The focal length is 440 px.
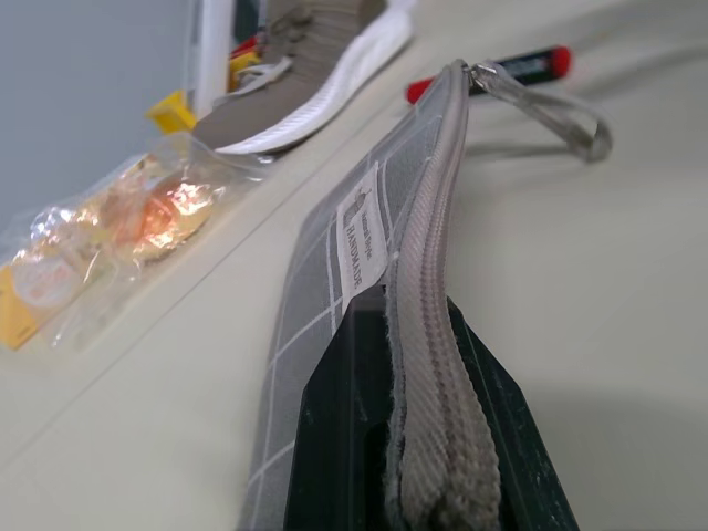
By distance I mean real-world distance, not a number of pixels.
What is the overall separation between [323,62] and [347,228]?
314 millimetres

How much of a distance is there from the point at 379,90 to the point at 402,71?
33 millimetres

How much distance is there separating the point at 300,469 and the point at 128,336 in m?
0.27

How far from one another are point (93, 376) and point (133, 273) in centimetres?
10.2

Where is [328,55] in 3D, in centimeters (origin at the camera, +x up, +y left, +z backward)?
(19.9, 2.3, -40.6)

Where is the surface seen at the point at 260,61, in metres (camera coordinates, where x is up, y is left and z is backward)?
(0.205, 0.091, -0.429)

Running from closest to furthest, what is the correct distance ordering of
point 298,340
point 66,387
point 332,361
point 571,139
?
1. point 332,361
2. point 298,340
3. point 571,139
4. point 66,387

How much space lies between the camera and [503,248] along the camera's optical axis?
6.55 inches

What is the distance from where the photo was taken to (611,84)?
0.708 feet

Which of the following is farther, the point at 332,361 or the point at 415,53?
the point at 415,53

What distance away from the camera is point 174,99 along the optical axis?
0.55 metres

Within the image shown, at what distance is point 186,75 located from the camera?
53.8 cm

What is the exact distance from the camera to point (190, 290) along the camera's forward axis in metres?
0.29

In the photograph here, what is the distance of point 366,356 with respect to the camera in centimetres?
6.7

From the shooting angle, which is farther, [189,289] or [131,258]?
[131,258]

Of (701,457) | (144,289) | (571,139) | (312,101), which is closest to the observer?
(701,457)

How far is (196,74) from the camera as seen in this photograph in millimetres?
515

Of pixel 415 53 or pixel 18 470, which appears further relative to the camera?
pixel 415 53

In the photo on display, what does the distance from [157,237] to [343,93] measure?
0.21m

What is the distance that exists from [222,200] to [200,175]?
0.03m

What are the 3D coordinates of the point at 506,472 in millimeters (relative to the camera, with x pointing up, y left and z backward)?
(-27, -20, -57)

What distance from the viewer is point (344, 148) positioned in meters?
0.34

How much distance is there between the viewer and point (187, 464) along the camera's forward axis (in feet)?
0.56
